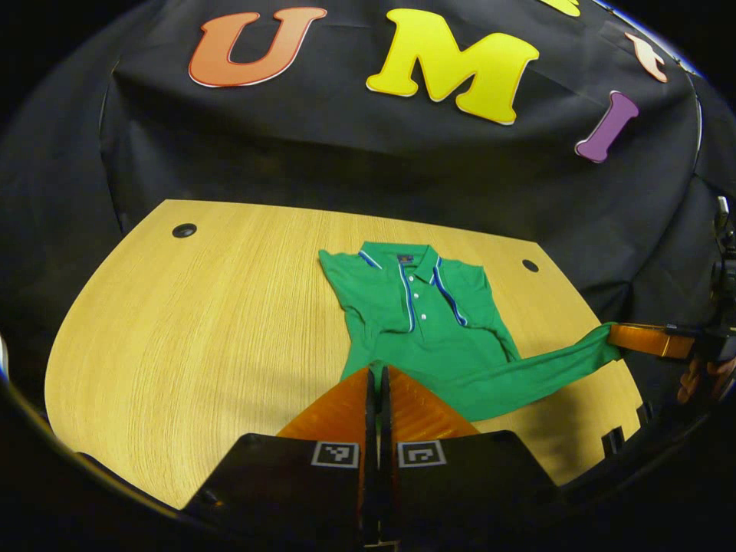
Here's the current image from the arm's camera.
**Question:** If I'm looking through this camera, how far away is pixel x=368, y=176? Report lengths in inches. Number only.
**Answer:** 19.7

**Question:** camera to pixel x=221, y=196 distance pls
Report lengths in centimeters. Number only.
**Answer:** 49.2

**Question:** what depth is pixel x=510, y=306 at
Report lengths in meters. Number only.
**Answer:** 0.419

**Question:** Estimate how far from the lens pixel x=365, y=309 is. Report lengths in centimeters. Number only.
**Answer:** 34.5

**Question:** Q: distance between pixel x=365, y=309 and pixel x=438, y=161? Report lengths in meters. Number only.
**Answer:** 0.398

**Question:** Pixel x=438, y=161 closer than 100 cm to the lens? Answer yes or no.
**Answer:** Yes

